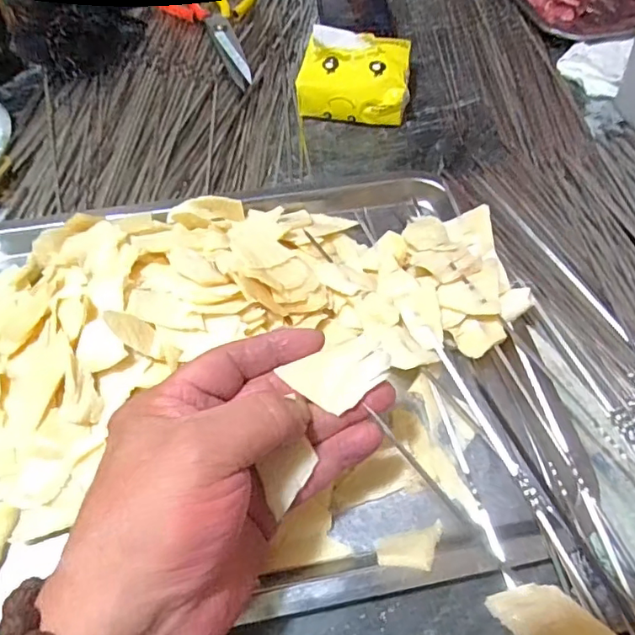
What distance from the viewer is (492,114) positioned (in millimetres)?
494

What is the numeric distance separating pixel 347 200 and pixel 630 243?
0.708ft

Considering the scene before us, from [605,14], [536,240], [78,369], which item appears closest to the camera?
[78,369]

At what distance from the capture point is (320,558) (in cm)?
29.3

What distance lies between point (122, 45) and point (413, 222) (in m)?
0.33

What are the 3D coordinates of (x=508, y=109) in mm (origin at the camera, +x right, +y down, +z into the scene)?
(173, -188, 493)

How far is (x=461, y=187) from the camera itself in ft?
1.47

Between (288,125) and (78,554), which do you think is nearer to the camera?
(78,554)

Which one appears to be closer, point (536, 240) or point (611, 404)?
point (611, 404)

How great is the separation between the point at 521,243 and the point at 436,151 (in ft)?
0.38

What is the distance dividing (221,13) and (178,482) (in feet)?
1.62

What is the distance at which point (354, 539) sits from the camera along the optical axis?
0.30 metres

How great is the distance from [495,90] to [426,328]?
28.6 centimetres

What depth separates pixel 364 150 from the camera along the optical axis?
1.554 ft

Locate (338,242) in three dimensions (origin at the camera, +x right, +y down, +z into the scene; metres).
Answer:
(0.016, -0.055, 0.402)

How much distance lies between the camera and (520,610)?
0.23 m

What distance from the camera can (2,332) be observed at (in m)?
0.32

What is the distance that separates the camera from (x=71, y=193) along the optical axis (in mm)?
425

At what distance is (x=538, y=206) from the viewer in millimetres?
432

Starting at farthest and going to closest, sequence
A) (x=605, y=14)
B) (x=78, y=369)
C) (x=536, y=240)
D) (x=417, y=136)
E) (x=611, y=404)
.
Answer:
(x=605, y=14) > (x=417, y=136) > (x=536, y=240) > (x=611, y=404) > (x=78, y=369)

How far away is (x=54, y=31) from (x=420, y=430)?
459mm

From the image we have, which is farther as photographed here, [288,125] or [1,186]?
[288,125]

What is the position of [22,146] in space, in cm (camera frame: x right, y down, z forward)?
(-24.1, -13.9, 44.5)
